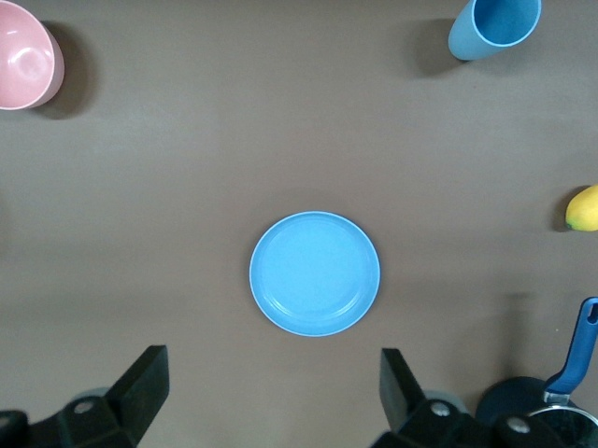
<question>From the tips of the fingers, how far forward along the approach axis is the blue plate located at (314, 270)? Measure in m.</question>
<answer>Around 0.398 metres.</answer>
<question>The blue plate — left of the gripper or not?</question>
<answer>No.</answer>
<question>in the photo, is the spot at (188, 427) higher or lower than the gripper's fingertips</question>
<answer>Lower.</answer>
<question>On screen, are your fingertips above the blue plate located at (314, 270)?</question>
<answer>No.</answer>
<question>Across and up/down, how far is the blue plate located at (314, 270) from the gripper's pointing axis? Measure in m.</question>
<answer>0.035 metres to the right and 0.057 metres down.</answer>
